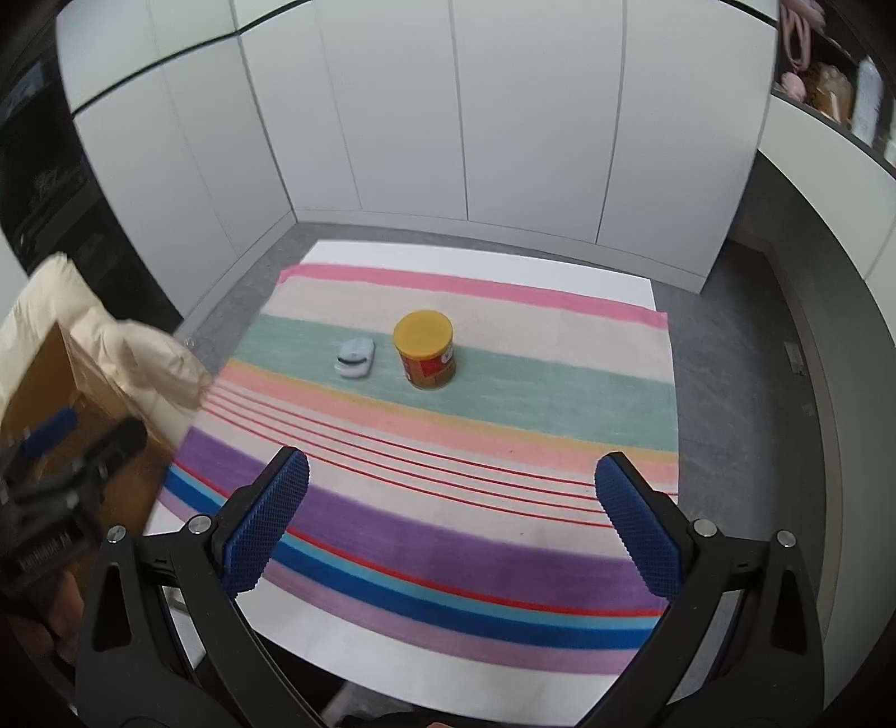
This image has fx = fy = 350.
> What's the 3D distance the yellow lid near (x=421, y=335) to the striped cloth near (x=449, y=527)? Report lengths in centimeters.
Straight line: 17.7 centimeters.
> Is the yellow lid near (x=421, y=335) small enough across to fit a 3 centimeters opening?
Nope.
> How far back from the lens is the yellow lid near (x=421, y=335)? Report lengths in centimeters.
Looks like 32.4 centimeters.
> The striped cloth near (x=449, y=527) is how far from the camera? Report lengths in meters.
About 0.272 meters from the camera.
